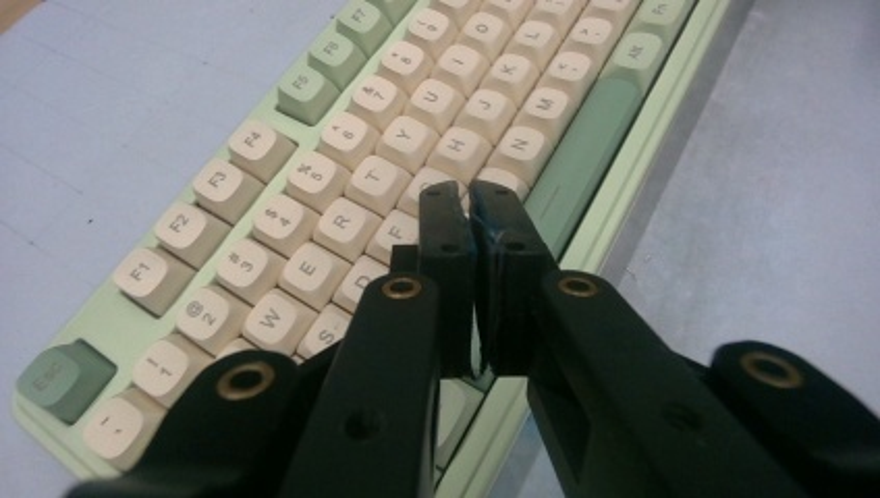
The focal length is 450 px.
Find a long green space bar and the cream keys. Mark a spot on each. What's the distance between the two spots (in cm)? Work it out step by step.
Long green space bar: at (580, 146), depth ≈ 14.8 cm
Cream keys: at (343, 223), depth ≈ 14.6 cm
Offset across the image ≈ 8.1 cm
Depth offset = 14.8 - 14.6 = 0.2 cm
Straight-line distance = √(offset across the image² + depth offset²) = √(8.1² + 0.2²) = 8.1 cm
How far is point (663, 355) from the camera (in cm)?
6.2
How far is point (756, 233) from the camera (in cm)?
15.6
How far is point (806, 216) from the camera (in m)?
0.155
